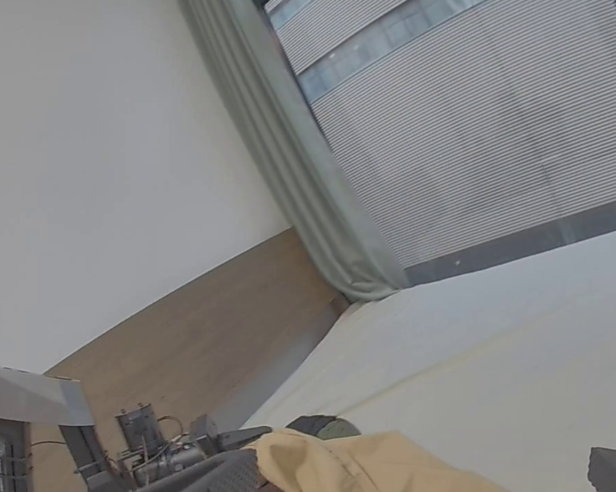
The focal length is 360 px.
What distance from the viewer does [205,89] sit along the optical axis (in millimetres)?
1684

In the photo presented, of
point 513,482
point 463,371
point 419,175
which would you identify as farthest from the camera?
point 419,175

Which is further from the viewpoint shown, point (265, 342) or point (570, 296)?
point (265, 342)

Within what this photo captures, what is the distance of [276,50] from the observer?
1.560 meters

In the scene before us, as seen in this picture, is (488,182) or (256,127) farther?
(256,127)

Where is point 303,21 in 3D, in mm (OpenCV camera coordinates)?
(-71, -1026, 1544)

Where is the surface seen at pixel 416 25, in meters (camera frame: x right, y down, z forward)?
(0.384, -0.898, 1.276)

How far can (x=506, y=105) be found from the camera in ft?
3.878

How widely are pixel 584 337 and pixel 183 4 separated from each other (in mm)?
2185

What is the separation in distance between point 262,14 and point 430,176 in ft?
3.744

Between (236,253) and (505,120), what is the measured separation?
119.7 cm

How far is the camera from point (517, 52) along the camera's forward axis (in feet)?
3.582

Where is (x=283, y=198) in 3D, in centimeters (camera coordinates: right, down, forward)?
(-11.2, -21.4, 165.0)

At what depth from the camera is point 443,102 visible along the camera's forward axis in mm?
1322

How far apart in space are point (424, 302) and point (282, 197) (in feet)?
2.588

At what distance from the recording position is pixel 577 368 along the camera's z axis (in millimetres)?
525

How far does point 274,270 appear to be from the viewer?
5.031ft

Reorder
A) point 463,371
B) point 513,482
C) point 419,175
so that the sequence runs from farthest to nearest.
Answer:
point 419,175, point 463,371, point 513,482

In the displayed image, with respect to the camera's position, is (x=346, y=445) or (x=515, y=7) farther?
(x=515, y=7)

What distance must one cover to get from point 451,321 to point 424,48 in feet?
3.522

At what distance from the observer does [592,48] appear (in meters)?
0.925

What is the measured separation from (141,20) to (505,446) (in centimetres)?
208.3

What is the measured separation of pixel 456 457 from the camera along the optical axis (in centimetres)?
52.7
